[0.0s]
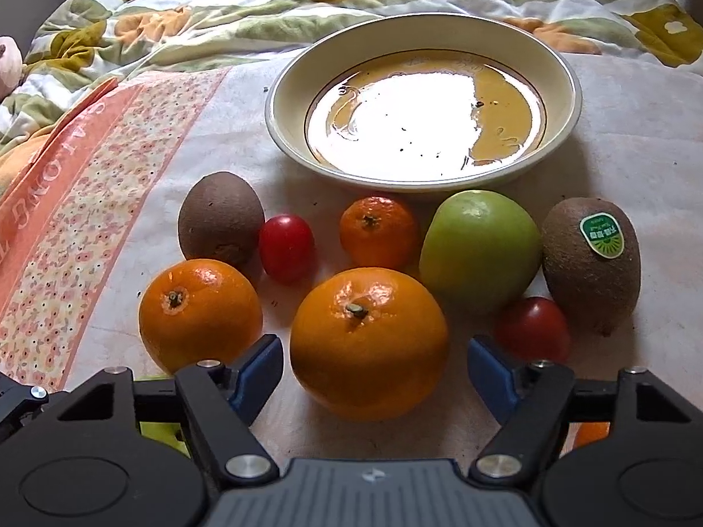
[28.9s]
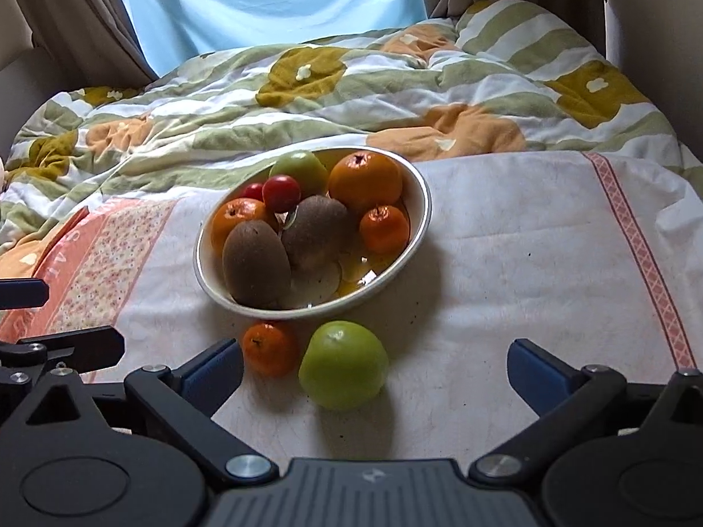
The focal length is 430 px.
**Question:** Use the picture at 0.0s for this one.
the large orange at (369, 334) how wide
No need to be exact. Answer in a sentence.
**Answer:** For the large orange at (369, 334), the width is 6 cm.

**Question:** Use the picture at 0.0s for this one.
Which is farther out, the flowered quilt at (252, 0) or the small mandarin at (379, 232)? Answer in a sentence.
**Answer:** Of the flowered quilt at (252, 0) and the small mandarin at (379, 232), the one with the larger depth is the flowered quilt.

